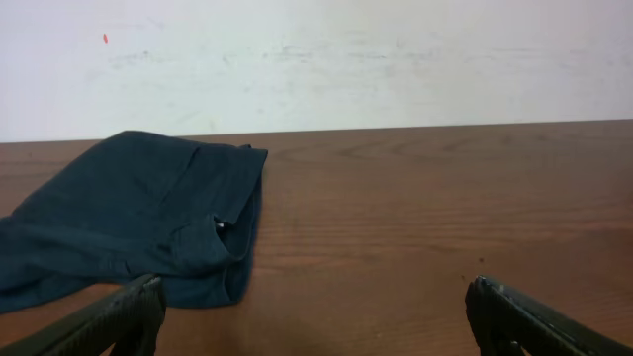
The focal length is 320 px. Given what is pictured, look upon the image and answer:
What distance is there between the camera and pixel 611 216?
429mm

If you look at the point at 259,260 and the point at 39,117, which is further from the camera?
the point at 39,117

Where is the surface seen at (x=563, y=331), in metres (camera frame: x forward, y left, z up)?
(0.062, -0.047, -0.030)

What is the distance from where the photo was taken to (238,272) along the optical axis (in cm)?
30.2

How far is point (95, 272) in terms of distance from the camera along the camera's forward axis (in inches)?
10.48

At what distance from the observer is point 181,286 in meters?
0.278

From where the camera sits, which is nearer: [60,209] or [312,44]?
[60,209]

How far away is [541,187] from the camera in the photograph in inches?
19.08

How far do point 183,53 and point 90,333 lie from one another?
20.35 inches

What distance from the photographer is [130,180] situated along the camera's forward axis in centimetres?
36.3

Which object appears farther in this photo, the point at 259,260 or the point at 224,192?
the point at 224,192

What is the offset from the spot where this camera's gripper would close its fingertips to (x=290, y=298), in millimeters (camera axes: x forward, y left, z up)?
(202, 26, -77)

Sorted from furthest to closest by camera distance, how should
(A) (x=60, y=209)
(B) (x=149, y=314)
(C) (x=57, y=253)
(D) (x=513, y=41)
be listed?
1. (D) (x=513, y=41)
2. (A) (x=60, y=209)
3. (C) (x=57, y=253)
4. (B) (x=149, y=314)

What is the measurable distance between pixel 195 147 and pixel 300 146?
194 millimetres

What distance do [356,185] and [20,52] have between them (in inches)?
20.55

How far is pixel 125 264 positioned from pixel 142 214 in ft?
0.240

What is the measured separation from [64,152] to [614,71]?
1.052m

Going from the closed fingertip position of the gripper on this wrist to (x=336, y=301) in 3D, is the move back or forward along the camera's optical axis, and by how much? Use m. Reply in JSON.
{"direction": "forward", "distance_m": 0.202}

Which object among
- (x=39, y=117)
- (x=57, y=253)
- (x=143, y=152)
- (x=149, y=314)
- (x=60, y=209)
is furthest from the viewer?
(x=39, y=117)

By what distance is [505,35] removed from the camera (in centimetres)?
58.6

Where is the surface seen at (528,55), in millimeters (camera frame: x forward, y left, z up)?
(616, -406, 239)

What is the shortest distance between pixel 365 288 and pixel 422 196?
19.1 cm

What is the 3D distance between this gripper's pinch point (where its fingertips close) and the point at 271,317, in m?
0.208

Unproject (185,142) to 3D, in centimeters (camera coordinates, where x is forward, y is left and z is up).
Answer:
(43.3, 18.1, 4.9)

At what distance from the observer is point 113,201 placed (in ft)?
1.092

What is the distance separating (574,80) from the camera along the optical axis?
2.176 feet

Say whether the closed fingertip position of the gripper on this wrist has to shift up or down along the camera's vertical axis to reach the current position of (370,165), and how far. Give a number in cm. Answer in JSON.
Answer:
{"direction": "up", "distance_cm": 5.5}
